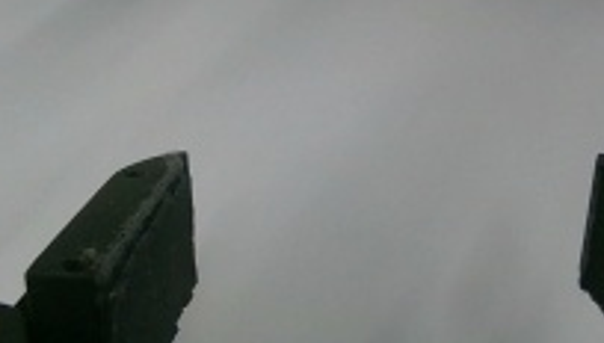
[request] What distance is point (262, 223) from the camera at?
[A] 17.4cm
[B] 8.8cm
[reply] [A]
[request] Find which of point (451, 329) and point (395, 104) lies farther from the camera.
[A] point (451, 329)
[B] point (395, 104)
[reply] [B]
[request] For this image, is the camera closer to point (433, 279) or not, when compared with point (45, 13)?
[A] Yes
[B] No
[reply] [A]
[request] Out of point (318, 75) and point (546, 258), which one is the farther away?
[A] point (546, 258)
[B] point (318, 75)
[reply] [B]
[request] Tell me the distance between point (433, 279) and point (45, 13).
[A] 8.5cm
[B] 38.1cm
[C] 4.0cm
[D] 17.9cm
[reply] [D]
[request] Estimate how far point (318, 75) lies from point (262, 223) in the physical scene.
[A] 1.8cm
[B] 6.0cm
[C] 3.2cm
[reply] [B]
